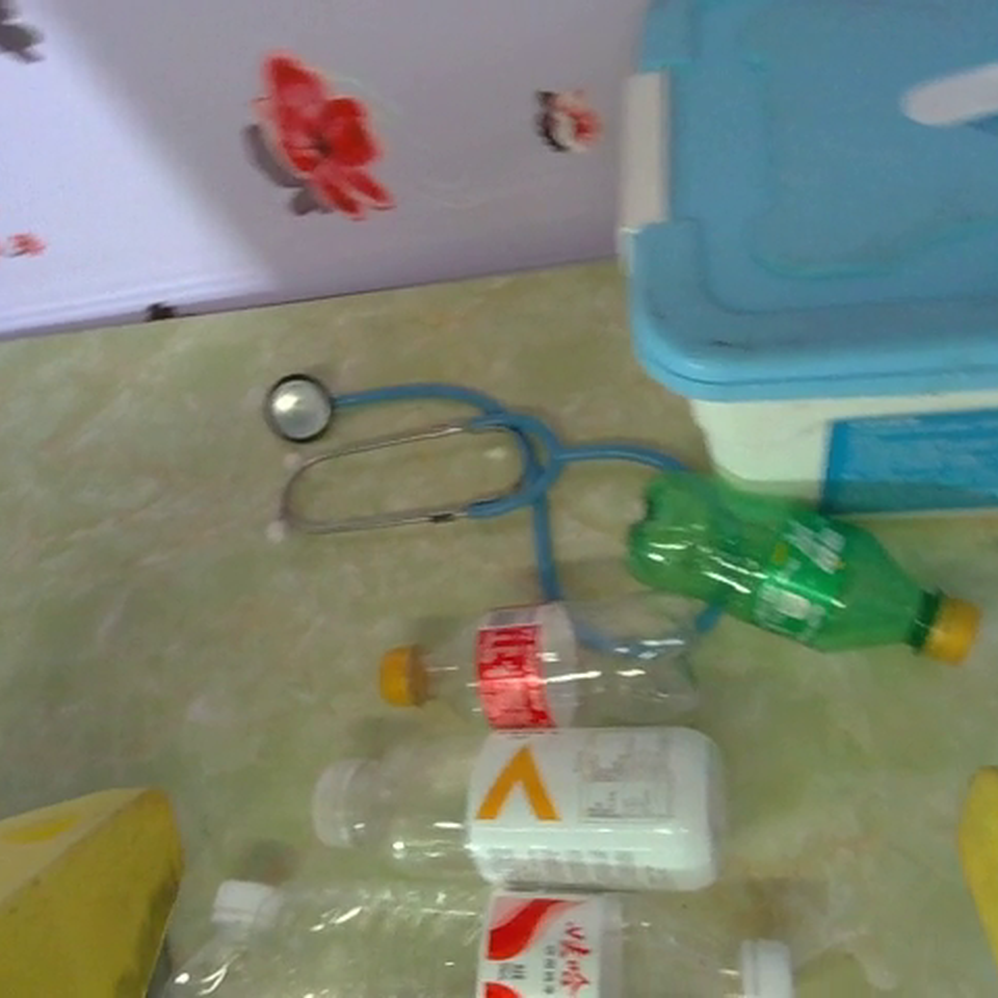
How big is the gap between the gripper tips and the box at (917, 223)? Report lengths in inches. 10.6 inches
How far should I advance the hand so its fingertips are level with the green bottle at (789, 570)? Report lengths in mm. 246 millimetres
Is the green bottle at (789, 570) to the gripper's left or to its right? right
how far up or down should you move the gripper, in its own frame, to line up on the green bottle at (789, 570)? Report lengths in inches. 4.2 inches down
